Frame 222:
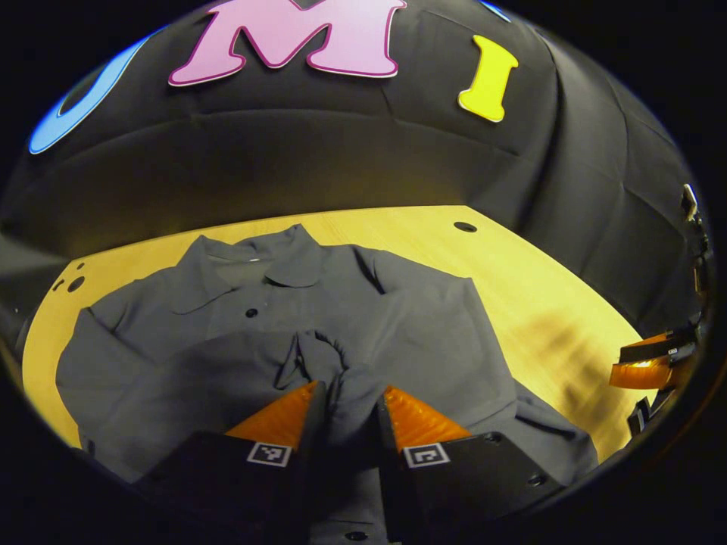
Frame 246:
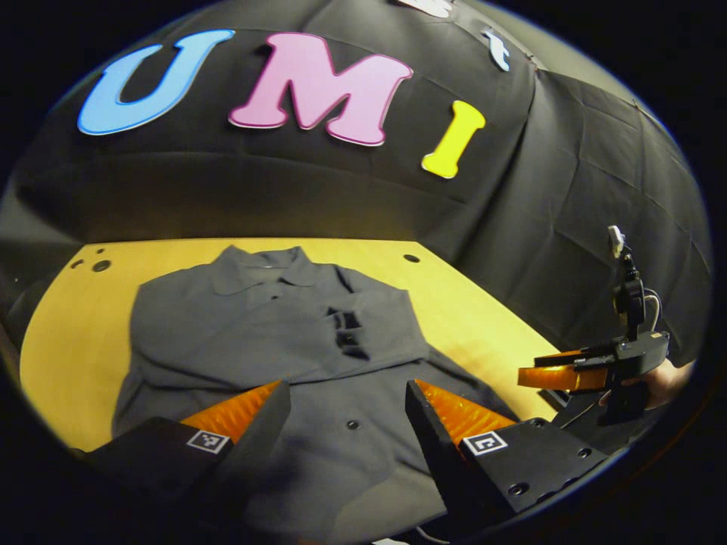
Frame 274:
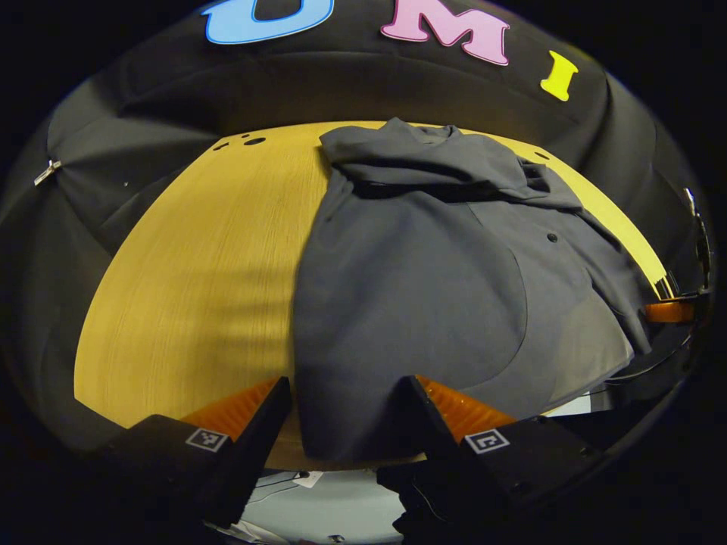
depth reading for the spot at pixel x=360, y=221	23 cm
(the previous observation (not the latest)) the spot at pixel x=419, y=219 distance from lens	78 cm
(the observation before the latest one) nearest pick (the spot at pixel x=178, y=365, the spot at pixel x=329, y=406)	The spot at pixel x=178, y=365
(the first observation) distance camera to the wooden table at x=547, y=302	31 cm
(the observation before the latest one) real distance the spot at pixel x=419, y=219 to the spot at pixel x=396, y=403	66 cm
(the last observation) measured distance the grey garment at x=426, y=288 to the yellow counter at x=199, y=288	20 cm
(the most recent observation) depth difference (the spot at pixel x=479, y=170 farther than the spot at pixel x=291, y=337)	7 cm
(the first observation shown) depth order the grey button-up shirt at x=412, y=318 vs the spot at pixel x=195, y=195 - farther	The spot at pixel x=195, y=195
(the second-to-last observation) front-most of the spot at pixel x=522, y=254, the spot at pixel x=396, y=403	The spot at pixel x=396, y=403
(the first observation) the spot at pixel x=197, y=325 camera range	22 cm
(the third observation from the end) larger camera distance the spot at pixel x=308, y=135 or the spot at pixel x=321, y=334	The spot at pixel x=308, y=135
